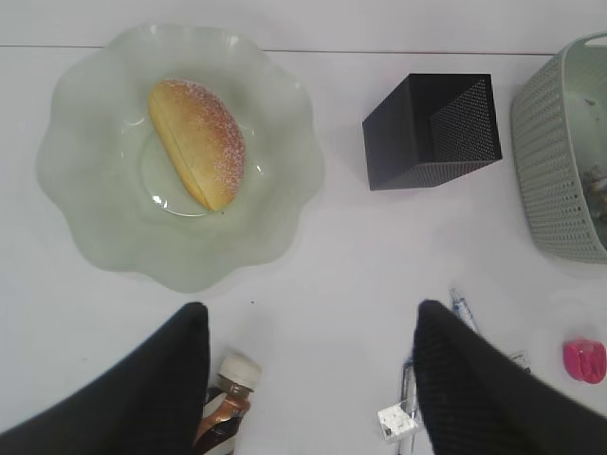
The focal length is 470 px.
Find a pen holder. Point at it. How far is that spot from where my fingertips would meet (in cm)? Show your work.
Where the fingertips would meet: pixel (312, 335), depth ≈ 12.0 cm
Pen holder: pixel (432, 133), depth ≈ 46.6 cm
Ahead = object depth - fingertip depth = 46.6 - 12.0 = 34.6 cm
Right of the fingertips ≈ 12.5 cm
Down from the fingertips ≈ -11.1 cm
Total distance = √(ahead² + right² + down²) = √(34.6² + 12.5² + (-11.1)²) = 38.4 cm
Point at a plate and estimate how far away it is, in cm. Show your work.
Location: (105, 218)
Edges: (50, 116), (316, 194)
Size in the image = √((316 - 50)² + (194 - 116)²) = 277 px
Real size ≈ 21.3 cm
Distance = focal length × real size / size in the image = 470 × 21.3 / 277 = 36.1 cm
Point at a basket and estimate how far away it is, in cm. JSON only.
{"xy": [555, 161], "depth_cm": 42.5}
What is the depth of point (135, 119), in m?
0.411
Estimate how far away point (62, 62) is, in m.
0.417
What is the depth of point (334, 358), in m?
0.424
